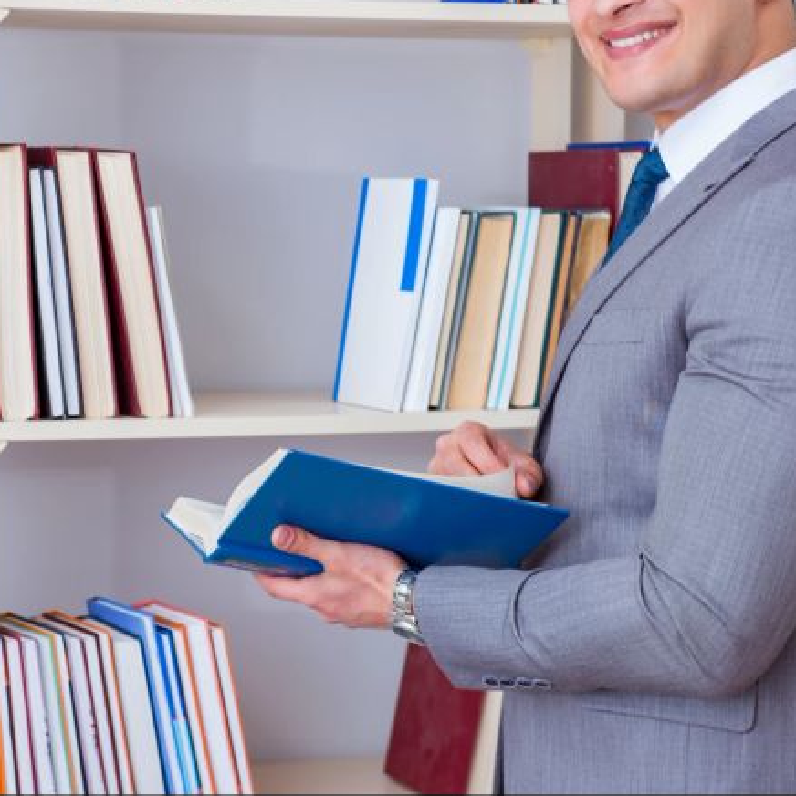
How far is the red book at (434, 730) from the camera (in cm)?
240.8
